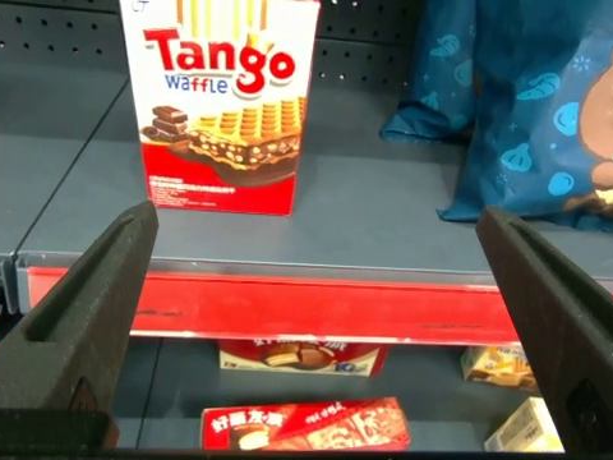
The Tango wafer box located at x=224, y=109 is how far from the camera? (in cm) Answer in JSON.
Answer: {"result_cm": 26.5}
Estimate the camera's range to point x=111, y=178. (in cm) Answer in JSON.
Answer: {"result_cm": 33.1}
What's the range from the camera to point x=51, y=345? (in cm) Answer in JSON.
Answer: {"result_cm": 7.4}
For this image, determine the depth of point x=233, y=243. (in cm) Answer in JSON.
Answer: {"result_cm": 28.6}
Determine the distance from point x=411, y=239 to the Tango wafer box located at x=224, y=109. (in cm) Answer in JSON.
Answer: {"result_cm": 16.2}
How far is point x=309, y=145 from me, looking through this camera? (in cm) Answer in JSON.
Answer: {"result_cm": 40.2}
